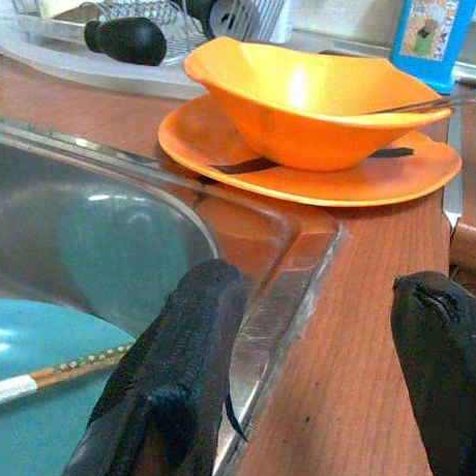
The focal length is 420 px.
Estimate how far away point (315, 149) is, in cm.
26.4
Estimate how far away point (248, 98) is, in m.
0.23
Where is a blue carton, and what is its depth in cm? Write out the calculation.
Pixel: (433, 40)
Edges: (398, 30), (461, 47)
Size in the image = √((461 − 398)² + (47 − 30)²) = 65 px
Real size ≈ 8.9 cm
Distance from the camera = focal length × real size / size in the image = 420 × 8.9 / 65 = 57.5 cm
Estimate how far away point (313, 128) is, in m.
0.24
